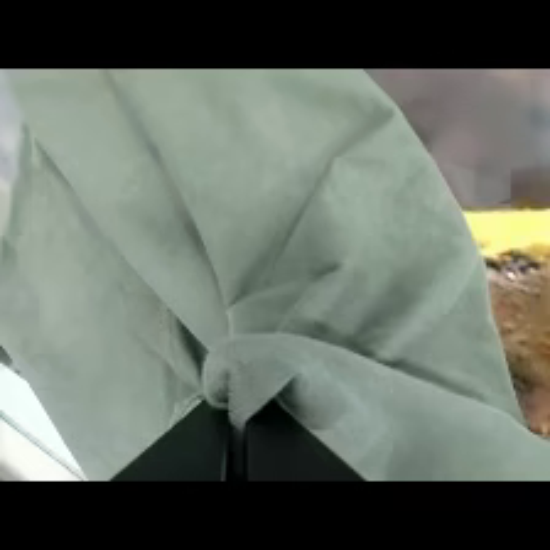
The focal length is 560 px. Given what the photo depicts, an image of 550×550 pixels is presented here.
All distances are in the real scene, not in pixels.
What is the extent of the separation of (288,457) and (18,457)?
0.379 meters

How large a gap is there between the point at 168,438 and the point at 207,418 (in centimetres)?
1.6

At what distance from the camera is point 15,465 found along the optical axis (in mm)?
454

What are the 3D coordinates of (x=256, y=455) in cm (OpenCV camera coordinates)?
(0.4, 3.7, 14.0)

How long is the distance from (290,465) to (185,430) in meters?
0.034

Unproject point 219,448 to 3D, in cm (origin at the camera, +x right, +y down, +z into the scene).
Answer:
(-0.5, 3.6, 14.3)

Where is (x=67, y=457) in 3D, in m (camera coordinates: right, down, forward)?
(-0.129, 0.115, 0.426)

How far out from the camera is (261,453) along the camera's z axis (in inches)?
5.53

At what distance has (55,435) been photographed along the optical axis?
42.7 centimetres

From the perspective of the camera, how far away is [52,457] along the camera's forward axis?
1.422ft

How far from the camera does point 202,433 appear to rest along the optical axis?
149 millimetres

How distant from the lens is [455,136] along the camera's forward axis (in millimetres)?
264

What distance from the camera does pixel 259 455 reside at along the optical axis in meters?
0.139

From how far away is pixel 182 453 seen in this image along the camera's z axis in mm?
137

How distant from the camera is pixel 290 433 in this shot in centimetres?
14.7
